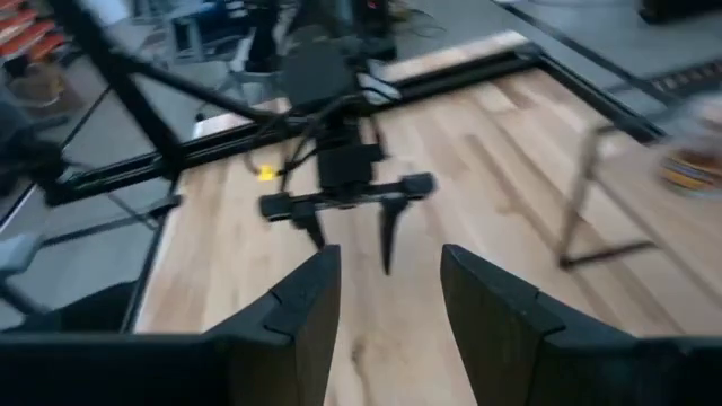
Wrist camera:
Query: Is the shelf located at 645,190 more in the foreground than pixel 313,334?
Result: no
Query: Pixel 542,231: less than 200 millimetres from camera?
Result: no
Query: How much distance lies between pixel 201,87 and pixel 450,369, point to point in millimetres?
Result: 625 millimetres
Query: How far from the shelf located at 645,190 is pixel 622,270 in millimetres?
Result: 157 millimetres
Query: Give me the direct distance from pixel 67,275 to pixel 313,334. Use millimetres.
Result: 2123 millimetres
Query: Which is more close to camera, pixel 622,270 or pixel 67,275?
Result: pixel 622,270
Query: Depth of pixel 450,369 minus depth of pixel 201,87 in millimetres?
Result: -324 millimetres
